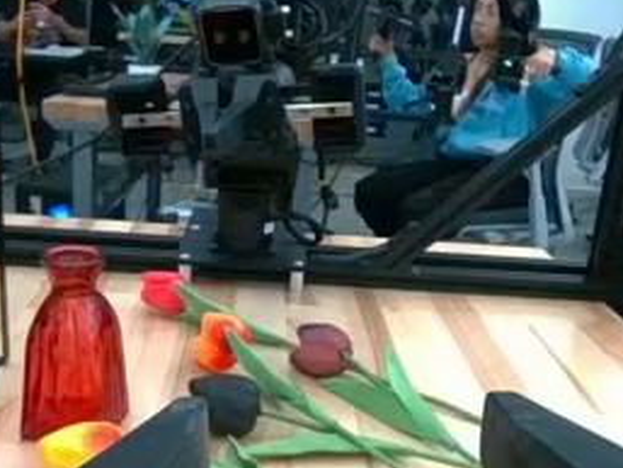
The spot at pixel column 100, row 103 appears at a camera distance of 2.012 metres.
By my estimate, the spot at pixel column 553, row 297 is 0.793 metres from the camera.
Relative to the camera, the spot at pixel column 488, row 195 sits at a depth of 0.764 metres.
Seen from the camera, the spot at pixel column 156, row 6 lies further off than the spot at pixel column 575, row 267 by about 1.607 metres.
In this image, the depth of the spot at pixel column 78, row 314 is roughly 0.439 metres.
The scene depth at the spot at pixel column 275, row 444 is 0.458 metres.
